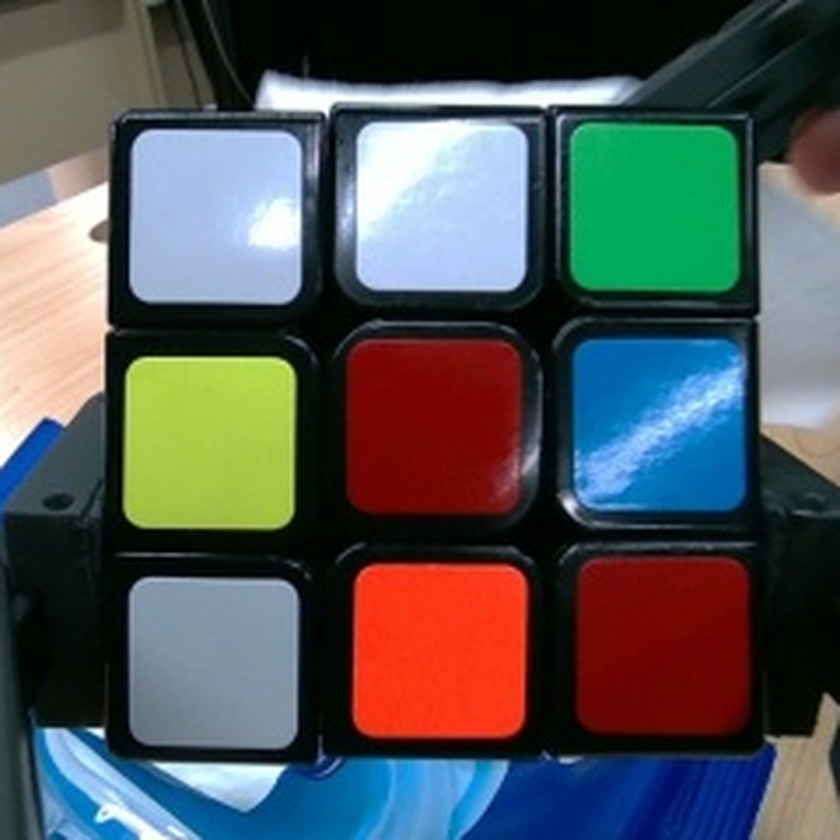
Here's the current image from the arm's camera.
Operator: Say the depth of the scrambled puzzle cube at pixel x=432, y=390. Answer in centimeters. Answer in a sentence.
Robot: The scrambled puzzle cube at pixel x=432, y=390 lies at roughly 7.3 cm from the camera.
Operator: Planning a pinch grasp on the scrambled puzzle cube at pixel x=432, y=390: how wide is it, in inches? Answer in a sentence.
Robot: The real width of the scrambled puzzle cube at pixel x=432, y=390 is roughly 2.5 in.
